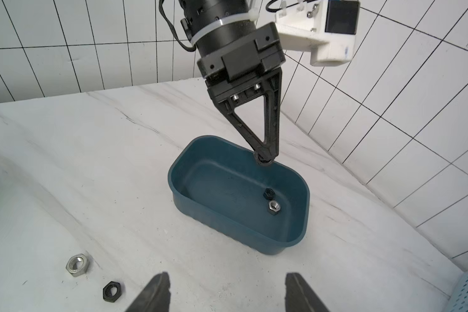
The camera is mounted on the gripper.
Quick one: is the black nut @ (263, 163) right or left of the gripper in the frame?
Right
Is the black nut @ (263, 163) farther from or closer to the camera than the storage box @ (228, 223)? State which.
Closer
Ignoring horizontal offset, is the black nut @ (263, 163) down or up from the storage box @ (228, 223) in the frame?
Up
